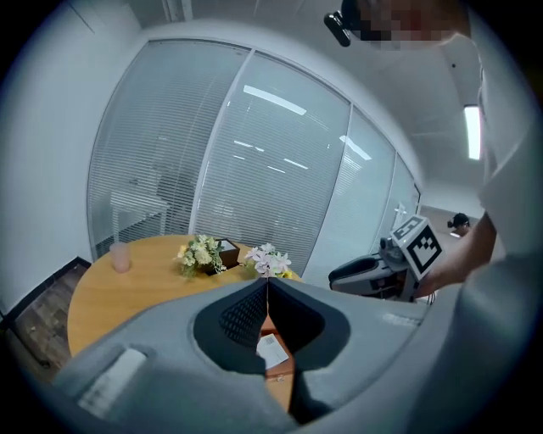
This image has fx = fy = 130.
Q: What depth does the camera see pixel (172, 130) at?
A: 68.5 centimeters.
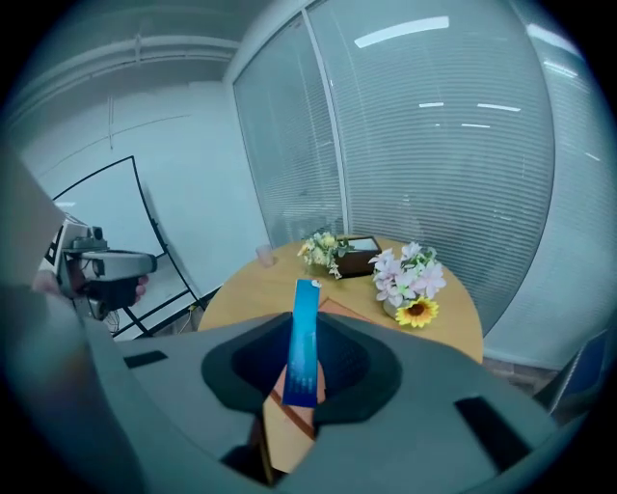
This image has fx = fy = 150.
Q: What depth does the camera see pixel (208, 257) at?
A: 154.9 centimeters.
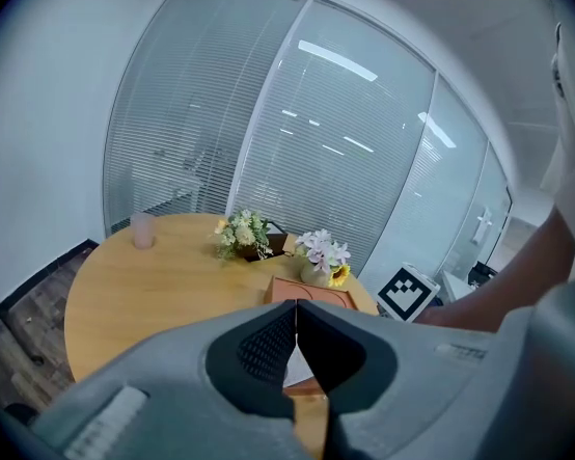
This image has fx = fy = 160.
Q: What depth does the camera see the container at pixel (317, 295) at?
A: 42.1 centimeters.
